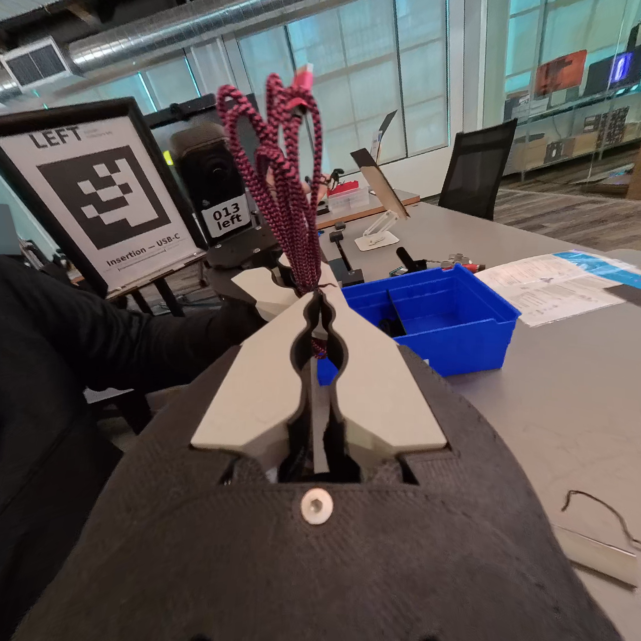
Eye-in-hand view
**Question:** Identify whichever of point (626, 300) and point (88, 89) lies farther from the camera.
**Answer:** point (88, 89)

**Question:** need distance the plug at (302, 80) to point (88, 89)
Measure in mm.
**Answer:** 5927

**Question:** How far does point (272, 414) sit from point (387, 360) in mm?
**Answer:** 41

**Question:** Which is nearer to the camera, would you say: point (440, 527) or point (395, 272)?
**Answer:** point (440, 527)

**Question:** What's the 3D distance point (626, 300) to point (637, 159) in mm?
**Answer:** 3347

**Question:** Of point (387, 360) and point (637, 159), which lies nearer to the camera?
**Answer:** point (387, 360)

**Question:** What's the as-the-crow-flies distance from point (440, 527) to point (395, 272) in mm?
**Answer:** 849

